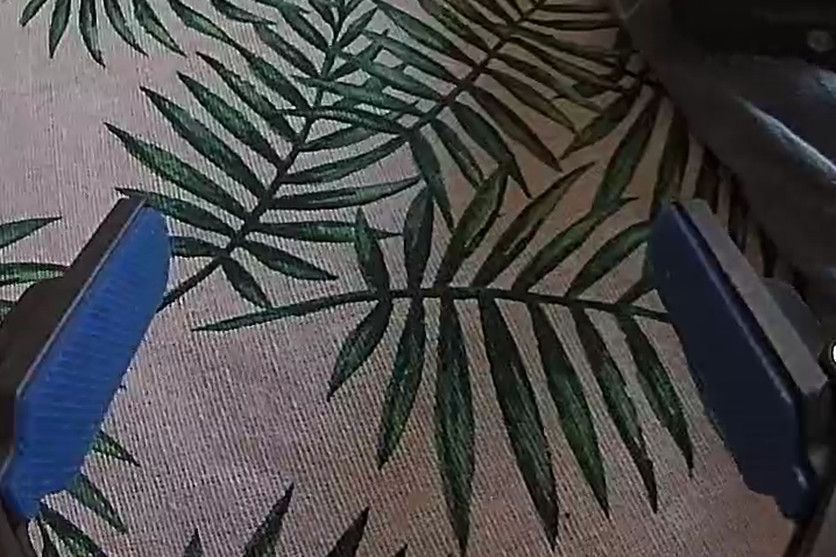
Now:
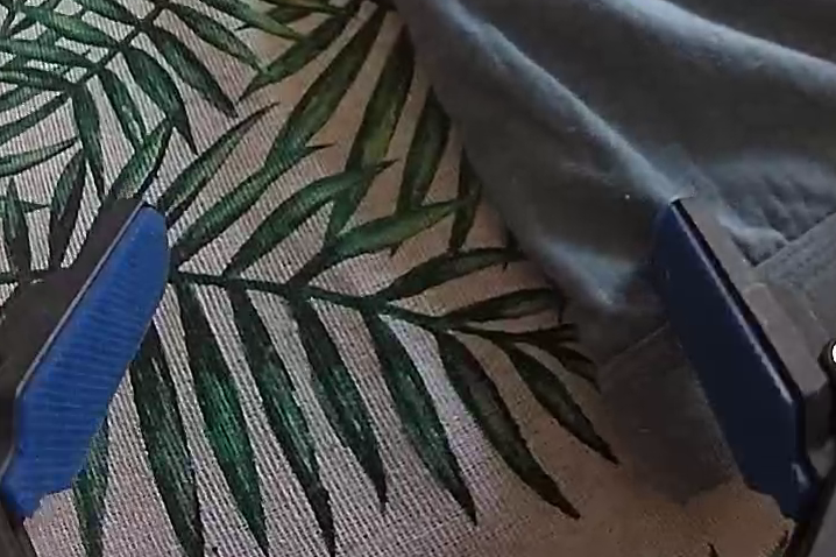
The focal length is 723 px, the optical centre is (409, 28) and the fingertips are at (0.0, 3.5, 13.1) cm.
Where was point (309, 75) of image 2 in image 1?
[613, 140]
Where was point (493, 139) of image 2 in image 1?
[776, 199]
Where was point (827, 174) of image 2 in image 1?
out of view
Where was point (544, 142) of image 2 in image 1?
[814, 198]
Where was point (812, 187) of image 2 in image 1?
out of view
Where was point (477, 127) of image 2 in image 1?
[765, 191]
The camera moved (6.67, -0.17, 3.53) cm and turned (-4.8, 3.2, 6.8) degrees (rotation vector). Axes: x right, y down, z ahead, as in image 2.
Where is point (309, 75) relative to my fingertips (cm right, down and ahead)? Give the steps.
Same point in image 1: (613, 140)
Lens distortion: small
Without the rotation = (613, 140) rotated by (4.8, -3.2, -6.8) degrees = (577, 56)
Shift in x = 577 - 309 = 268 px
Pixels from centre = 577 - 409 = 168 px
Depth = (focal length * move right - pixels from centre * move ahead) / shift = (723 * 6.67 - 168 * 3.53) / 268 = (4822.41 - 593.04) / 268 = 4229.37 / 268 = 15.8 cm
Right of the camera = (x - centre x) * depth / focal length = (309 - 409) * 15.8 / 723 = -2.2 cm
Down from the camera = (y - centre y) * depth / focal length = (75 - 28) * 15.8 / 723 = 1.0 cm
From the fingertips = (right, down, depth) - fingertips = (-2.2, 1.0, 15.8) - (0.0, 3.5, 13.1) = (-2.2, -2.5, 2.7) cm
Between the fingers? no
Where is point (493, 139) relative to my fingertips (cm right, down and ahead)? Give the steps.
Same point in image 1: (776, 199)
Lens distortion: too large to triangulate
Depth by eye ≈ 13.2 cm
Right of the camera = (x - centre x) * depth / focal length = (493 - 409) * 13.2 / 723 = 1.5 cm
Down from the camera = (y - centre y) * depth / focal length = (139 - 28) * 13.2 / 723 = 2.0 cm
From the fingertips = (right, down, depth) - fingertips = (1.5, 2.0, 13.2) - (0.0, 3.5, 13.1) = (1.5, -1.5, 0.1) cm
Between the fingers? maybe
